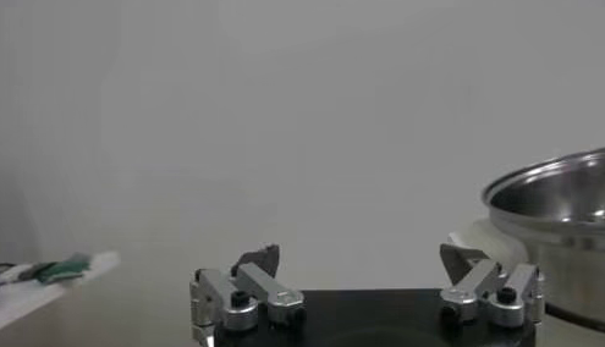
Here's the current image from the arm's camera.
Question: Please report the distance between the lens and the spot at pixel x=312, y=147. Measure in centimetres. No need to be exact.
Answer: The depth is 66 cm.

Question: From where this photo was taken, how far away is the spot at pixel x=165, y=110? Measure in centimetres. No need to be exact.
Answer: I'd say 70 cm.

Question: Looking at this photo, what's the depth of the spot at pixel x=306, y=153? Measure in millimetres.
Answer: 663 mm.

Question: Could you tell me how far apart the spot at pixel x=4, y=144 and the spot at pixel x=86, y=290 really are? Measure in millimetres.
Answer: It's about 300 mm.

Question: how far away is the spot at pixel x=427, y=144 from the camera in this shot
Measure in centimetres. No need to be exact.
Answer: Somewhere near 62 cm.

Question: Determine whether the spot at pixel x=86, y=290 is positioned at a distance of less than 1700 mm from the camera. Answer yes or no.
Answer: Yes

